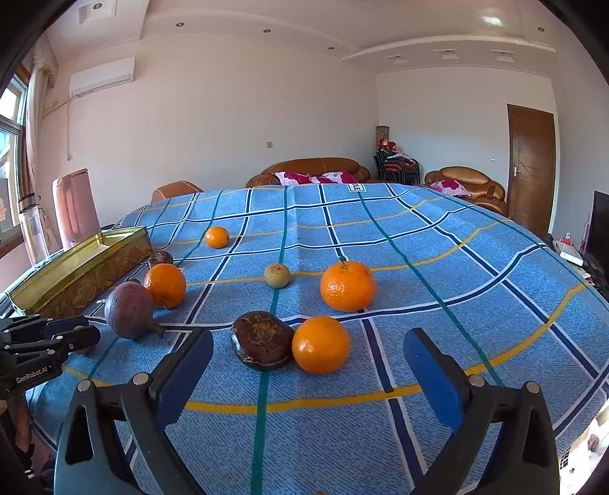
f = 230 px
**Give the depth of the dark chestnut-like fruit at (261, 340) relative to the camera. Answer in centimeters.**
13.5 centimeters.

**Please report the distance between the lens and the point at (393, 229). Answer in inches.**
13.6 inches.

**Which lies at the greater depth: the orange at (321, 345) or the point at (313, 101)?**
The point at (313, 101).

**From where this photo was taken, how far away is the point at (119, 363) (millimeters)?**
133 millimeters.

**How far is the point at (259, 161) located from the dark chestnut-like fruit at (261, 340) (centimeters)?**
299.7 centimeters.

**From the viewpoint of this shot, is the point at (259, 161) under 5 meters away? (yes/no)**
Yes.

